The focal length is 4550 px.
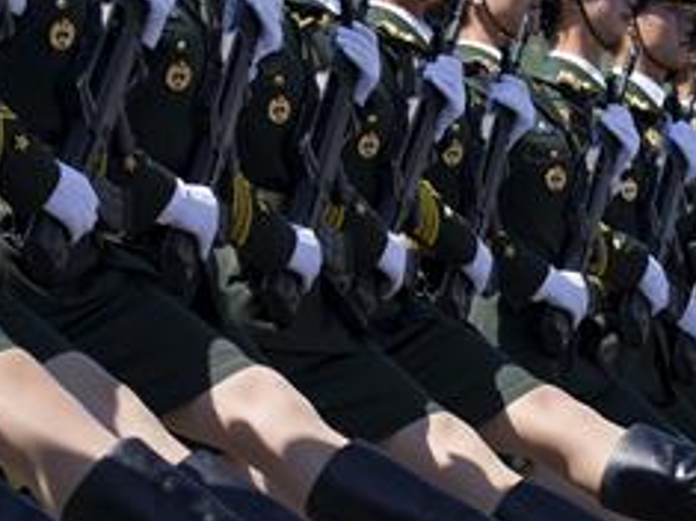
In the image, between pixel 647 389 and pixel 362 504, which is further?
pixel 647 389

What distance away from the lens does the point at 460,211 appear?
11.4m

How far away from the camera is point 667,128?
12577 millimetres

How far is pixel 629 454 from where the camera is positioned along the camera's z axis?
32.8 ft

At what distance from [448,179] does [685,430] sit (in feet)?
4.00

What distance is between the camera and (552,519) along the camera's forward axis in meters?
9.15

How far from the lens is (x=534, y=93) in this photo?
11.9 metres

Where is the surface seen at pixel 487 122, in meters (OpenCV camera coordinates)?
(0.35, -0.35, 11.48)

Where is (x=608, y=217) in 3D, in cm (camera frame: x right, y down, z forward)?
(70, -12, 1223)

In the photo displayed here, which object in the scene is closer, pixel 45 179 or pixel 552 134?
pixel 45 179

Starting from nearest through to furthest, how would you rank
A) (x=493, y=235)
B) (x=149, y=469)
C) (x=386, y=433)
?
1. (x=149, y=469)
2. (x=386, y=433)
3. (x=493, y=235)

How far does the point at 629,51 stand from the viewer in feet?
42.4

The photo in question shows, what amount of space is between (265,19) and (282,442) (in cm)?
135

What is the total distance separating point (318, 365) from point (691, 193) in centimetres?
315

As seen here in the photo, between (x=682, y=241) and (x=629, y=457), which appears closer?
(x=629, y=457)

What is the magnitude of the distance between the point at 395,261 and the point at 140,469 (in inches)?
110

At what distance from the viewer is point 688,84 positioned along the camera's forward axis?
13439 mm

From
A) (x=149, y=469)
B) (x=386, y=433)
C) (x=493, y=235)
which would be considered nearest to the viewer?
(x=149, y=469)

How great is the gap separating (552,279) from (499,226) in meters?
0.22

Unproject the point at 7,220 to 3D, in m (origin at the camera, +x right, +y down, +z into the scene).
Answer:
(-0.66, -0.08, 8.90)

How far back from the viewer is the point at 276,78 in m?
10.0

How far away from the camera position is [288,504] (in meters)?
8.72

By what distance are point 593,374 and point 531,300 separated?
27cm
